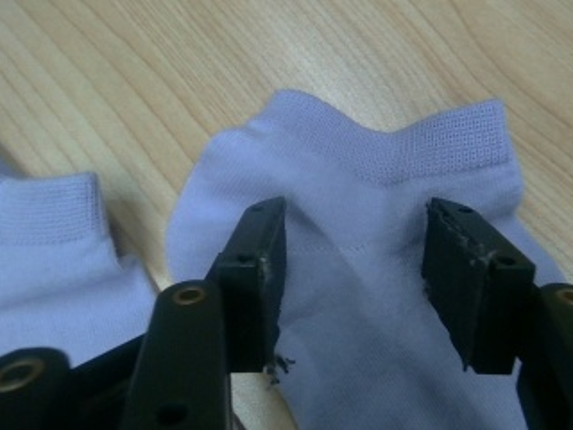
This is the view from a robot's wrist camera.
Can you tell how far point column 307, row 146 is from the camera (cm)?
10.0 cm
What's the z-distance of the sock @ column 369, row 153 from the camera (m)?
0.098 m
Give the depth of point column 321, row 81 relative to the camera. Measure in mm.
125 mm
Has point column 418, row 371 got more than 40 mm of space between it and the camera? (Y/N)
Y
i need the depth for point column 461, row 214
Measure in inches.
3.3 in
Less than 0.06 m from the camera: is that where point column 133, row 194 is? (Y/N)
N
